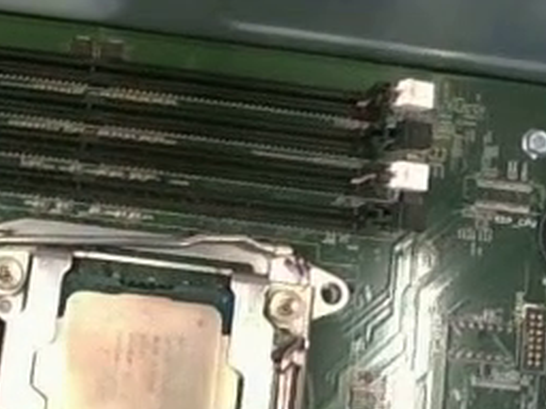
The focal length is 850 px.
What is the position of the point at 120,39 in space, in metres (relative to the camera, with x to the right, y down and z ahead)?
(-0.040, -0.043, 0.218)

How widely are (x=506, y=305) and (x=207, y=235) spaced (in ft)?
0.26

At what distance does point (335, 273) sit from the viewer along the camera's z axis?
22.2 cm

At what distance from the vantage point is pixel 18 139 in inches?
8.13

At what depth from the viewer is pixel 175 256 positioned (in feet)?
0.69

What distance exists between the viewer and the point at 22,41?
21.3 centimetres

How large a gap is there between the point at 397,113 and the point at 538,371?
7.6cm

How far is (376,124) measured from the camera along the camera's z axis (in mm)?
222

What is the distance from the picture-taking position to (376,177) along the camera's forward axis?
21.7cm

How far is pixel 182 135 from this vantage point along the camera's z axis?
0.22 metres

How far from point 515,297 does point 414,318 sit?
28 mm

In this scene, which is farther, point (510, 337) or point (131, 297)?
point (510, 337)

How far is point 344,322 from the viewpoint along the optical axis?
0.723 feet

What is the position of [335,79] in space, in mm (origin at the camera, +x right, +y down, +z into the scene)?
(16, -32, 228)

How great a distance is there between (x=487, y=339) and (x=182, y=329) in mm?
80

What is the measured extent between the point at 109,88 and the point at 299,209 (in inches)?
2.27

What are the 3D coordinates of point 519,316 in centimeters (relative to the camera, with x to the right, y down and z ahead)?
(6.3, 2.9, 23.1)

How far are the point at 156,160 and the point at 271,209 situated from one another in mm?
32

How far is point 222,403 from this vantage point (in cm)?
20.4
